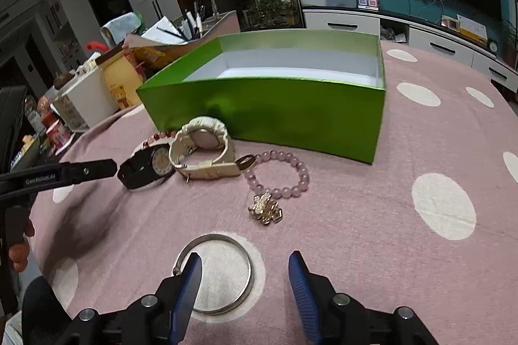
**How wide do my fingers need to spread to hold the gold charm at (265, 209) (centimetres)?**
I'd put it at 2.1 cm.

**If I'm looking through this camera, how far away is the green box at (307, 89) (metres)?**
The green box at (307, 89) sits about 0.151 m away.

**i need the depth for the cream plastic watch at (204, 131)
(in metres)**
Maybe 0.207 m.

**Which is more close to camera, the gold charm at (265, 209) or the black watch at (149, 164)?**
Should be the gold charm.

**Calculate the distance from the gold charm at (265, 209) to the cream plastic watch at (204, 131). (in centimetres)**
Close to 10.0 cm.

